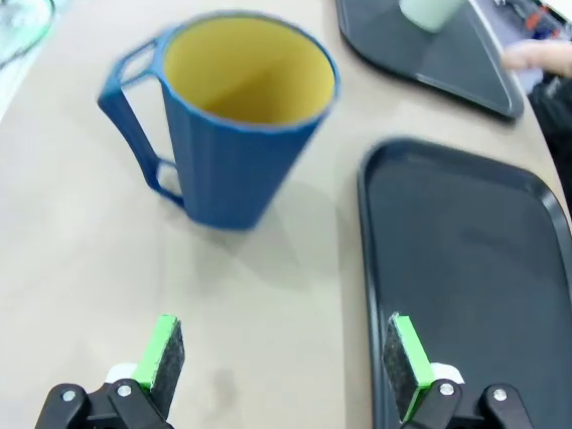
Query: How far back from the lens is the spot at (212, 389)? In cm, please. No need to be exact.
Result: 20 cm
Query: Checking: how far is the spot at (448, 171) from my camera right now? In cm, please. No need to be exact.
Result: 31 cm
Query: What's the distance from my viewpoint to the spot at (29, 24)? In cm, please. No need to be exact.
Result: 44 cm
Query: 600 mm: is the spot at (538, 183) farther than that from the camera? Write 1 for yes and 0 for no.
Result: 0
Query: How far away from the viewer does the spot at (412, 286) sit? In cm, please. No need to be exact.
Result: 25 cm
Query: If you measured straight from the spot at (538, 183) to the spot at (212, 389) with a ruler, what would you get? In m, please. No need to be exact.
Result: 0.38 m
